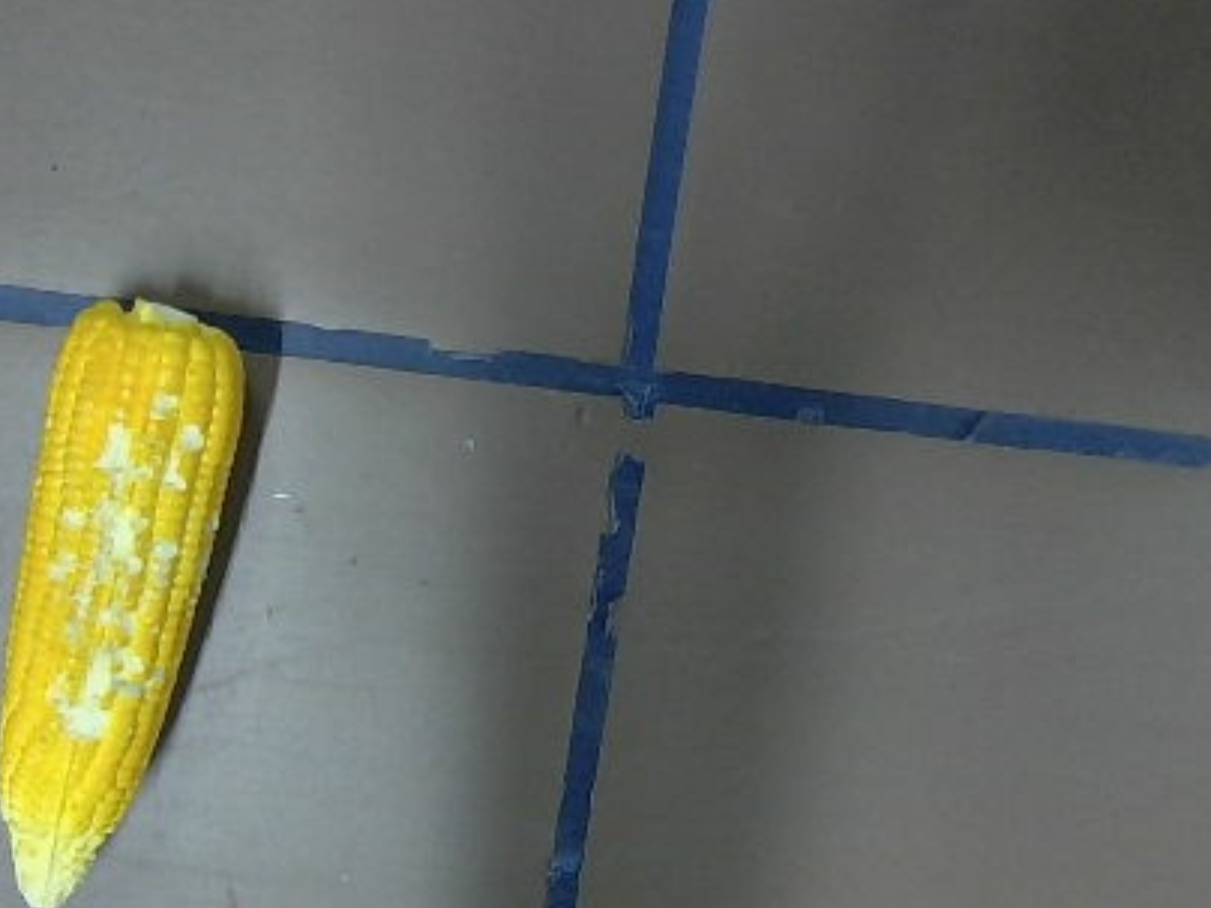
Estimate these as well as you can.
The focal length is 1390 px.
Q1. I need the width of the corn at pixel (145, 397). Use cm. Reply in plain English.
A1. The corn at pixel (145, 397) is roughly 4.6cm across.

